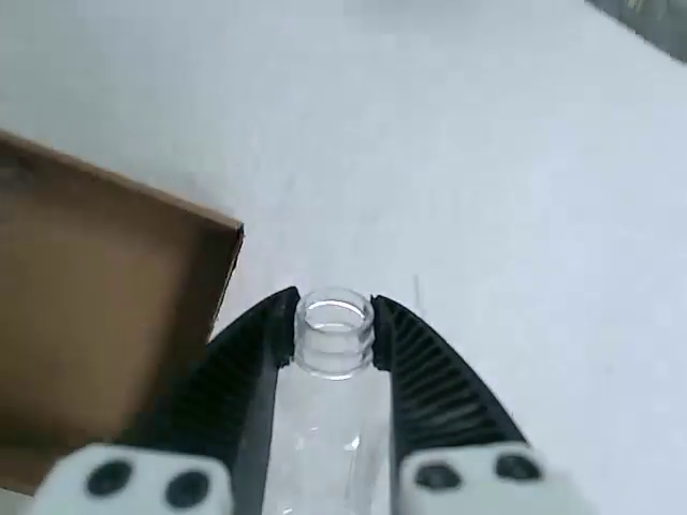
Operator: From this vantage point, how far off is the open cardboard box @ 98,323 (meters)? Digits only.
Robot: 0.28
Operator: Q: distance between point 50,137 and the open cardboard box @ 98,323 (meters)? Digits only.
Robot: 0.11
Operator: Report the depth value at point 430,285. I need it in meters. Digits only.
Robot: 0.32
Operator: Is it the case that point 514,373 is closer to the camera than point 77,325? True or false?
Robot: false
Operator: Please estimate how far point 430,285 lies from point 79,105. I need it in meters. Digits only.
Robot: 0.24
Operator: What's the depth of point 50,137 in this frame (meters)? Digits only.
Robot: 0.28
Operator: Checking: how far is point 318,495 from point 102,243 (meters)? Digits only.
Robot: 0.20
